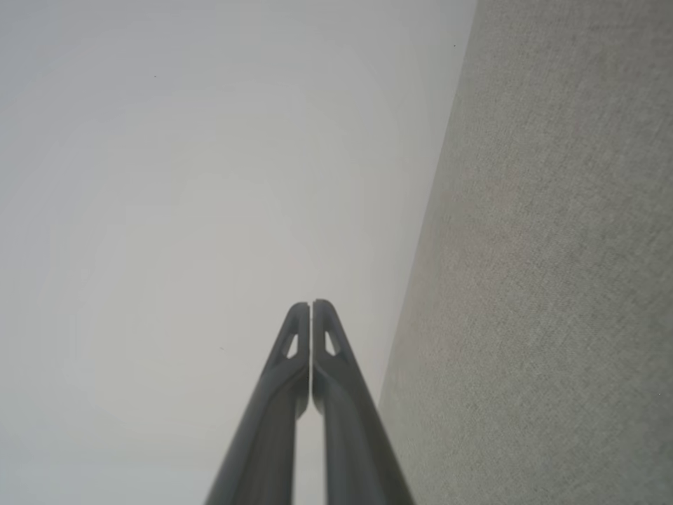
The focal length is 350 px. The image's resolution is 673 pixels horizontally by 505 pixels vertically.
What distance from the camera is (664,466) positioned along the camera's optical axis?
13.8cm

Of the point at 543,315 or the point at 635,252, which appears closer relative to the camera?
the point at 635,252

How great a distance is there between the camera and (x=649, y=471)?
144 millimetres

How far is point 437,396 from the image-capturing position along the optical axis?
0.345m

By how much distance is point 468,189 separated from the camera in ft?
1.005

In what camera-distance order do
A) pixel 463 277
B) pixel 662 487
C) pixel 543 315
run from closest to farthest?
pixel 662 487 < pixel 543 315 < pixel 463 277

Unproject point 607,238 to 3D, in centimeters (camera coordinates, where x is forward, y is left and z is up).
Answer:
(16.5, -12.2, 0.6)

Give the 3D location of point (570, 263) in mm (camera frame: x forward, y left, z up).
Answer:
(185, -119, -6)

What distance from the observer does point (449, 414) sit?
32.0 cm

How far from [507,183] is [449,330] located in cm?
14.4

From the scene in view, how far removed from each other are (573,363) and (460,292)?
0.127 metres

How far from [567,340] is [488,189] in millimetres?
125

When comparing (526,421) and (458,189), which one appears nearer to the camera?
(526,421)

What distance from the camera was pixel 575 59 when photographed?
18.5 centimetres

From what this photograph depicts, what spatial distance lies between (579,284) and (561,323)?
0.96 inches

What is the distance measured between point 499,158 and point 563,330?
0.416 ft

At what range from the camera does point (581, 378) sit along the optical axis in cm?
17.7

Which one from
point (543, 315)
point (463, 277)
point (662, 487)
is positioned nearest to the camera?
point (662, 487)

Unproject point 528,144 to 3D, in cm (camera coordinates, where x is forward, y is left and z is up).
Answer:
(22.3, -11.9, 6.7)

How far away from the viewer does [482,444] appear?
26.3 centimetres

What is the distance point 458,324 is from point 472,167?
13.4 cm

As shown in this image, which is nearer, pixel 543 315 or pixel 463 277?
pixel 543 315

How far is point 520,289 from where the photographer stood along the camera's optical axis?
0.225 meters
